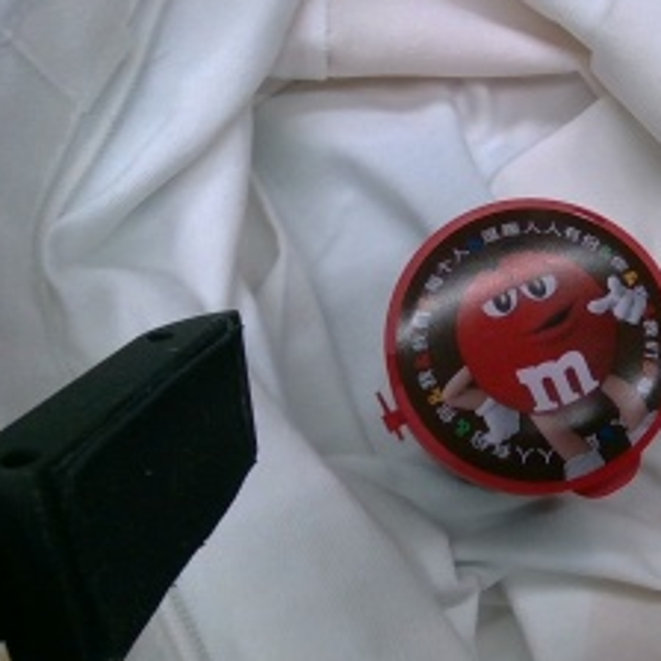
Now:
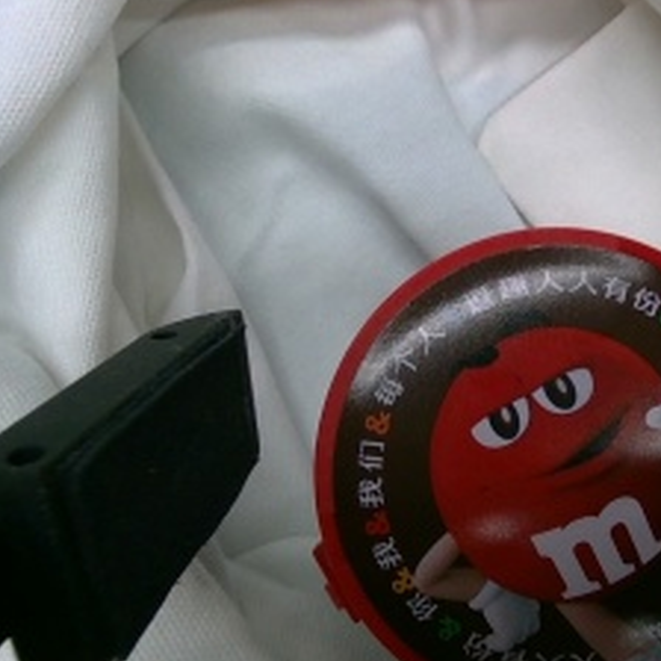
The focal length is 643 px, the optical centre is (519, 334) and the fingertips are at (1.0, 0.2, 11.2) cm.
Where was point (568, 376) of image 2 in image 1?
[541, 279]
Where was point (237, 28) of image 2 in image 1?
[323, 102]
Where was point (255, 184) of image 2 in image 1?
[327, 207]
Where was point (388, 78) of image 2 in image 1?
[428, 138]
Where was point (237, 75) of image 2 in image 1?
[322, 132]
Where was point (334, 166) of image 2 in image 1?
[387, 195]
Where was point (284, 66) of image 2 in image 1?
[355, 128]
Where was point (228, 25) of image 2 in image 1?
[317, 100]
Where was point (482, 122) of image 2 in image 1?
[494, 173]
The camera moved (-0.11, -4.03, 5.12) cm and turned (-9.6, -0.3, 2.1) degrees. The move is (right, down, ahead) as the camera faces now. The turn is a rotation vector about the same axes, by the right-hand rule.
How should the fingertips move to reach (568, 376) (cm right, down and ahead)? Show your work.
Same point in image 1: (541, 279)
Lens distortion: small
With the camera's turn undone = (541, 279) rotated by (9.6, 0.3, -2.1) degrees = (541, 167)
Disparity in y = 167 − 376 = -209 px
Pixels from centre = 167 − 334 = -167 px
Depth = (focal length × move down − pixels from centre × move ahead) ÷ disparity = (643 × (-4.03) − (-167) × 5.12) ÷ (-209) = (-2591.29 − (-855.04)) ÷ (-209) = -1736.25 ÷ (-209) = 8.3 cm
Right of the camera = (x − centre x) × depth ÷ focal length = (568 − 519) × 8.3 ÷ 643 = 0.6 cm
Down from the camera = (y − centre y) × depth ÷ focal length = (376 − 334) × 8.3 ÷ 643 = 0.5 cm
Offset = (right, down, depth) − fingertips = (0.6, 0.5, 8.3) − (1.0, 0.2, 11.2) = (-0.4, 0.3, -2.9) cm
Is that point where the fingertips would close? maybe
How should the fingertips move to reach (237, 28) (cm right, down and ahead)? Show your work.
Same point in image 1: (323, 102)
Lens distortion: small
With the camera's turn undone = (323, 102) rotated by (9.6, 0.3, -2.1) degrees = (300, -20)
Disparity in x = 300 − 237 = 63 px
Pixels from centre = 300 − 519 = -219 px
Depth = (focal length × move right − pixels from centre × move ahead) ÷ disparity = (643 × (-0.11) − (-219) × 5.12) ÷ 63 = (-70.73 − (-1121.28)) ÷ 63 = 1050.55 ÷ 63 = 16.7 cm
Right of the camera = (x − centre x) × depth ÷ focal length = (237 − 519) × 16.7 ÷ 643 = -7.3 cm
Down from the camera = (y − centre y) × depth ÷ focal length = (28 − 334) × 16.7 ÷ 643 = -7.9 cm
Offset = (right, down, depth) − fingertips = (-7.3, -7.9, 16.7) − (1.0, 0.2, 11.2) = (-8.3, -8.1, 5.5) cm
Is that point where the fingertips would close? no
